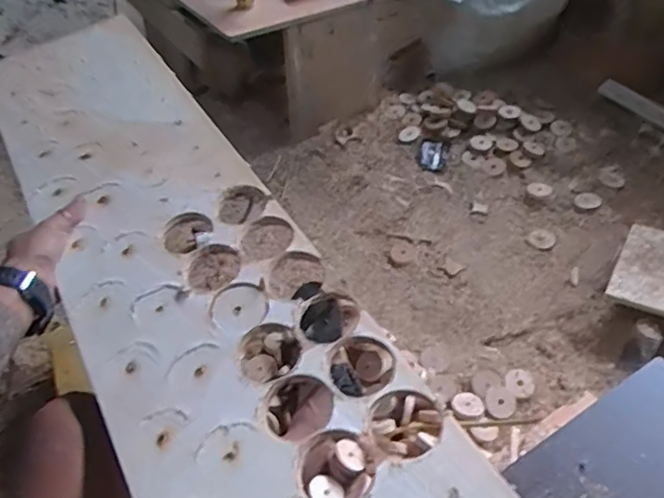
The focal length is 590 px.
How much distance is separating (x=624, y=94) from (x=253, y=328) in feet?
4.656

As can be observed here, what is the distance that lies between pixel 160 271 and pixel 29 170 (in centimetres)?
24.3

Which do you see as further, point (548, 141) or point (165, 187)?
point (548, 141)

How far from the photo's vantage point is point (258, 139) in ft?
5.035

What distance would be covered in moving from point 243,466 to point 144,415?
0.095m

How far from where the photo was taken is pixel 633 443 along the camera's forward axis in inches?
18.48

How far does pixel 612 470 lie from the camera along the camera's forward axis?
1.496ft

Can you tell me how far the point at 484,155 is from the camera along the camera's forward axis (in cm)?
147.0

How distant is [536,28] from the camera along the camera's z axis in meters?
1.653

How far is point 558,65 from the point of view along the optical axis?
64.33 inches

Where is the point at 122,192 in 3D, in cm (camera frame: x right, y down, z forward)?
(-23.9, -6.4, 67.4)

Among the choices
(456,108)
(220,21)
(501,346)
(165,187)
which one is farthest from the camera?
(456,108)

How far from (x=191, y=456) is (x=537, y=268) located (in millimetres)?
936

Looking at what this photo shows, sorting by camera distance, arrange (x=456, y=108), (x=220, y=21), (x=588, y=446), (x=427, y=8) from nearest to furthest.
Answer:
(x=588, y=446), (x=220, y=21), (x=456, y=108), (x=427, y=8)

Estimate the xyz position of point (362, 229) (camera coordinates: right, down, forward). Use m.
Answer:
(0.068, -0.043, 1.328)

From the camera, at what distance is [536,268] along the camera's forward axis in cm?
121.4

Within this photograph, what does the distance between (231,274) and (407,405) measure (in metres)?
0.462

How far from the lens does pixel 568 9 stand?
1662 millimetres

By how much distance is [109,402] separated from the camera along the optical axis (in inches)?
19.36

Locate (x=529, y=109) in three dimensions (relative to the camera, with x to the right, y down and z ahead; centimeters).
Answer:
(53.7, -38.0, 160.7)

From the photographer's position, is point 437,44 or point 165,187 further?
point 437,44

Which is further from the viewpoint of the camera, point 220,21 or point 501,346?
point 220,21

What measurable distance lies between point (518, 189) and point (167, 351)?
1070 millimetres
